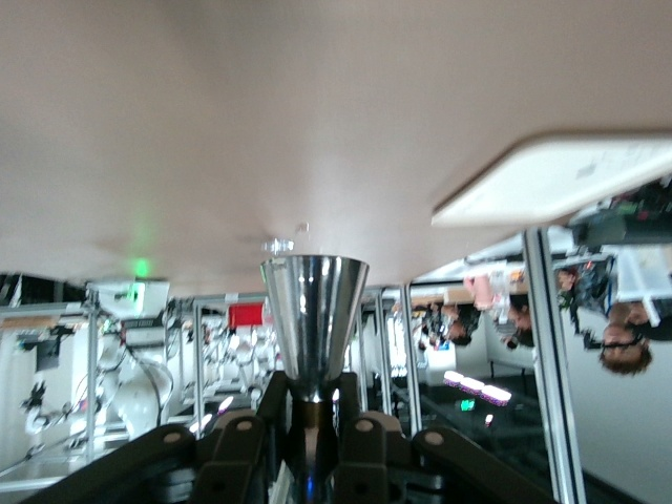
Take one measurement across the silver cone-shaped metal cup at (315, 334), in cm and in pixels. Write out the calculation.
True size ≈ 5.0 cm
Edge pixels: (315, 255), (315, 401)
Size in the image = 401 - 255 = 146 px
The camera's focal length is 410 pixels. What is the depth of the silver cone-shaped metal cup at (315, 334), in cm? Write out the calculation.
Distance = focal length · true size / size in the image = 410 · 5.0 / 146 = 14.0 cm
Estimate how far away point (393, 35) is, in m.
0.239
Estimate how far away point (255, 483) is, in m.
0.093
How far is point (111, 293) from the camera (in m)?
1.222
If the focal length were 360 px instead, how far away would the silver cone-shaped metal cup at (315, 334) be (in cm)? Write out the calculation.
Distance = focal length · true size / size in the image = 360 · 5.0 / 146 = 12.3 cm
